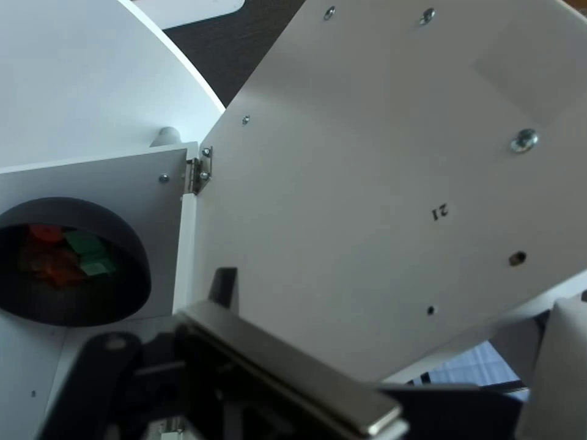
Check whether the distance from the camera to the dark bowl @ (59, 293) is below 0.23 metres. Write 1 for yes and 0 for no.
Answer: 0
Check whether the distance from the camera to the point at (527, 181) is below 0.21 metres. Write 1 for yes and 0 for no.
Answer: 1
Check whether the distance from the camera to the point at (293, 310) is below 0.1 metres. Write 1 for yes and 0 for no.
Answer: 0
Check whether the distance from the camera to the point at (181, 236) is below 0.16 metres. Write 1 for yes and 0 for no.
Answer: 0
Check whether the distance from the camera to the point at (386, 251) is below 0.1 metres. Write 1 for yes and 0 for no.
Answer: 0
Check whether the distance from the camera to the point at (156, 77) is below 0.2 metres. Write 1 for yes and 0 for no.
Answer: 0
